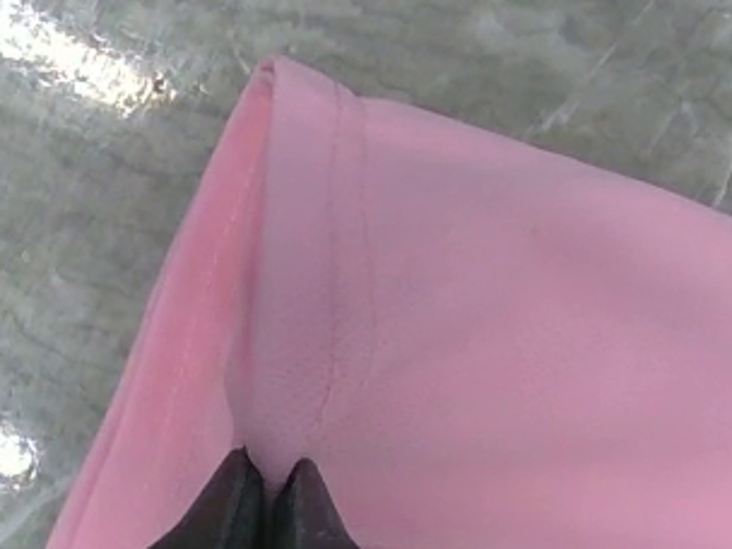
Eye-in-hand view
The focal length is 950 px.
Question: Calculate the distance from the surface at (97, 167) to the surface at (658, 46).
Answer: The surface at (97, 167) and the surface at (658, 46) sit about 129 mm from each other.

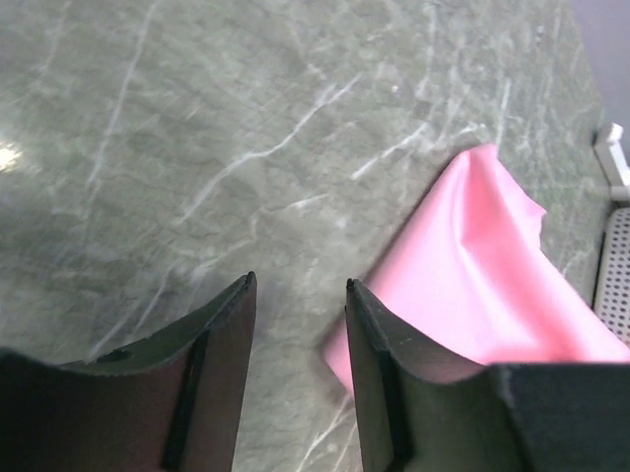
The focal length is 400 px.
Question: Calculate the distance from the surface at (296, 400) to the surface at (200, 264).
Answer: The surface at (296, 400) and the surface at (200, 264) sit about 93 mm from each other.

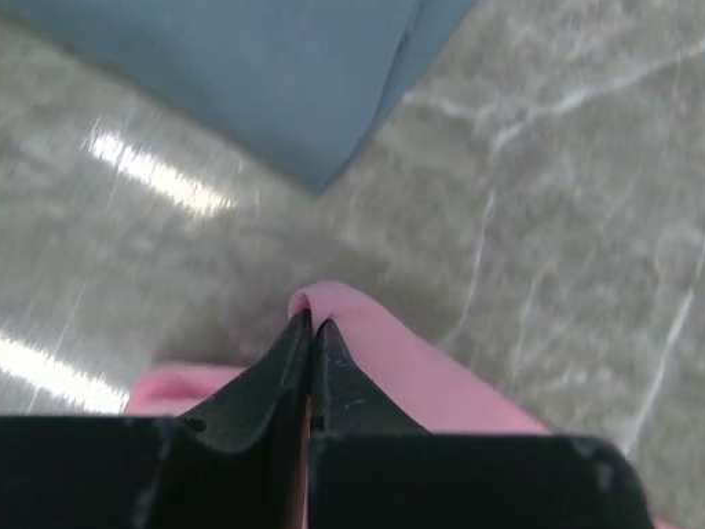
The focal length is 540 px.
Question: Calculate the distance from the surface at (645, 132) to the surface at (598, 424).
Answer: The surface at (645, 132) and the surface at (598, 424) sit about 157 mm from each other.

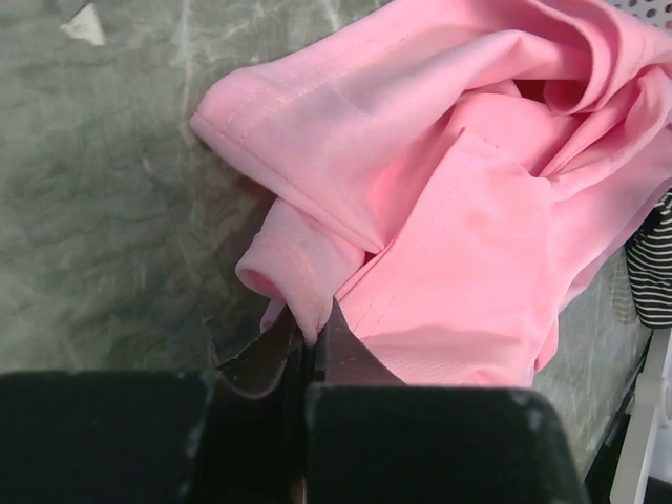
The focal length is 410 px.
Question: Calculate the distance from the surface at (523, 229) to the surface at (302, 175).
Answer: The surface at (523, 229) and the surface at (302, 175) sit about 106 mm from each other.

